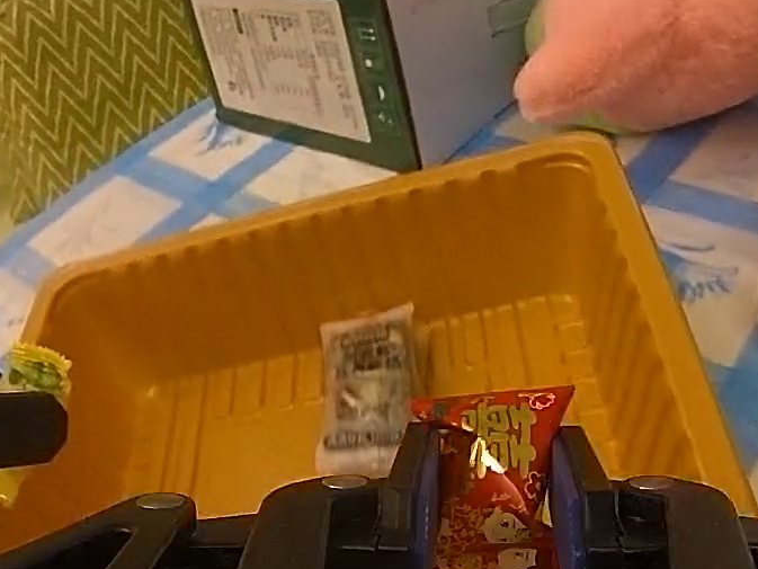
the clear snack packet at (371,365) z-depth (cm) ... 34.0
